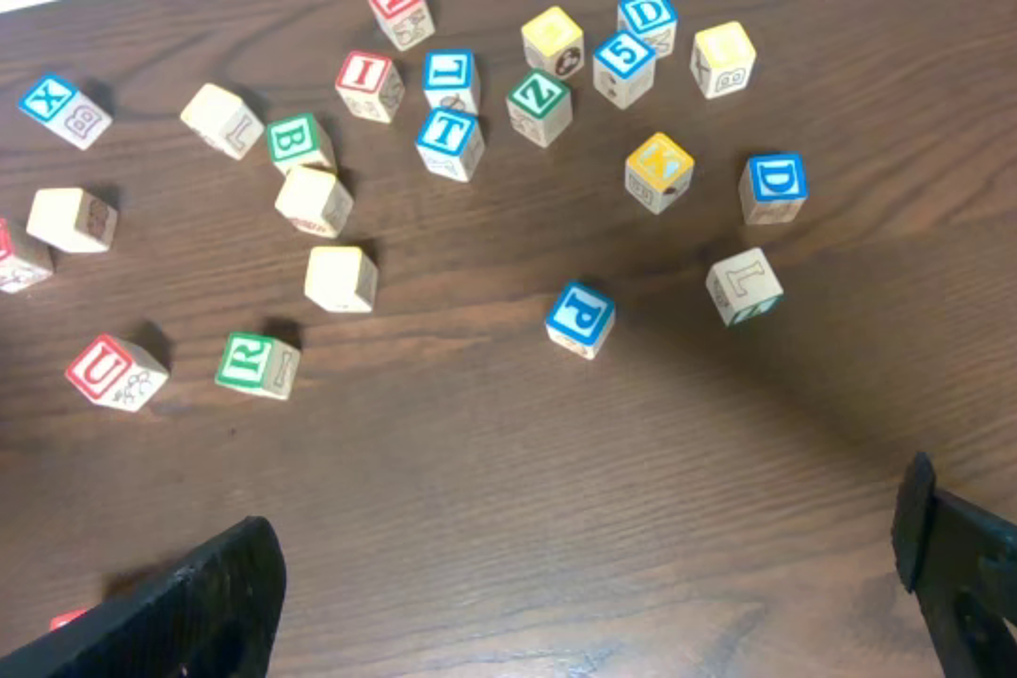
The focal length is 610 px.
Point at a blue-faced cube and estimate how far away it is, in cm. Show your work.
Pixel: (581, 317)
Edges: (566, 348), (595, 293)
Span in the image = sqrt((595 - 566)**2 + (348 - 293)**2) = 62 px
Physical span ~ 3.5 cm
Distance from the camera = focal length * physical span / span in the image = 610 * 3.5 / 62 = 34.4 cm
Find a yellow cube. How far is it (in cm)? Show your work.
Pixel: (724, 49)
Edges: (692, 70), (754, 49)
Span in the image = sqrt((754 - 692)**2 + (70 - 49)**2) = 65 px
Physical span ~ 4.1 cm
Distance from the camera = focal length * physical span / span in the image = 610 * 4.1 / 65 = 38.5 cm
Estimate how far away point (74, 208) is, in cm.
37.2
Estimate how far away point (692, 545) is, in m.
0.330
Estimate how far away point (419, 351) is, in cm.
36.8
